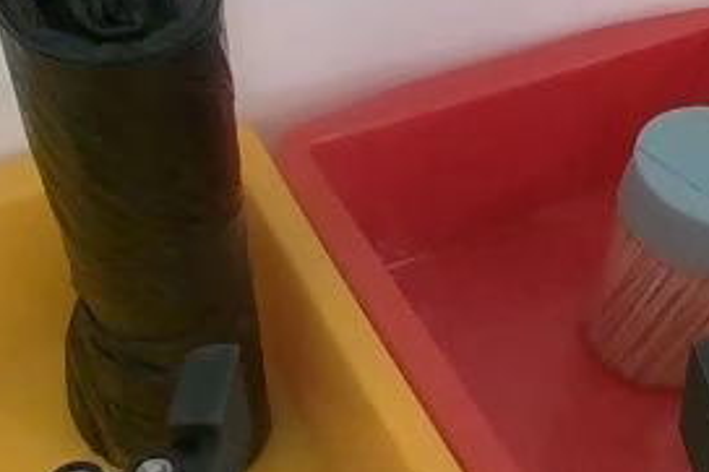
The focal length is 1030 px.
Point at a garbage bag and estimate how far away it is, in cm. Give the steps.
Position in the image: (126, 162)
Opposite edges: (48, 196), (240, 175)
Apparent size = √((240 − 48)² + (196 − 175)²) = 193 px
Physical size ≈ 3.9 cm
Distance from the camera = focal length × physical size / apparent size = 1030 × 3.9 / 193 = 20.8 cm
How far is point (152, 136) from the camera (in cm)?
19.3
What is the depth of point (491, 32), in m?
0.34
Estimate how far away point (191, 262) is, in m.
0.23
